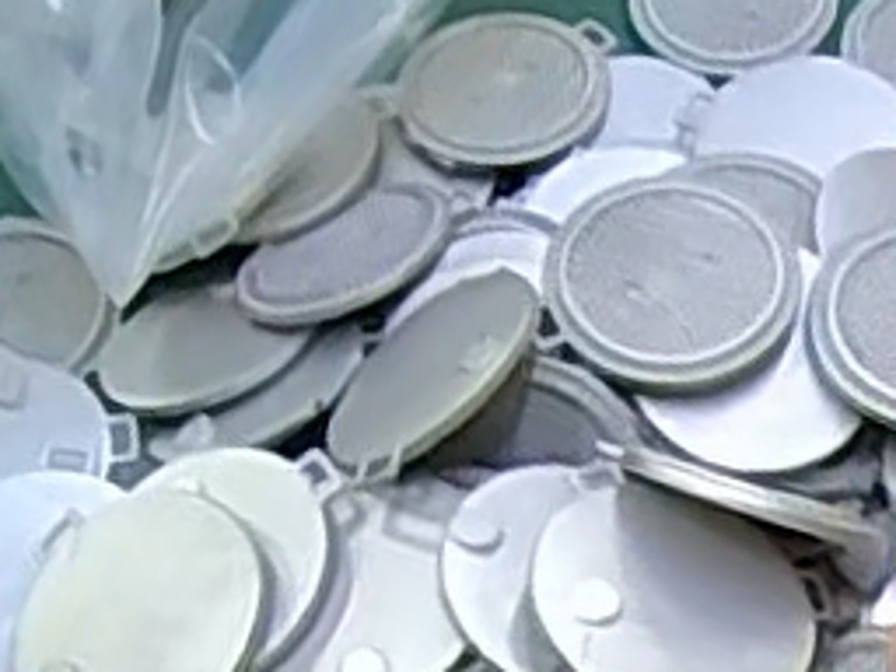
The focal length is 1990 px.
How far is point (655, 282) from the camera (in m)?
0.320
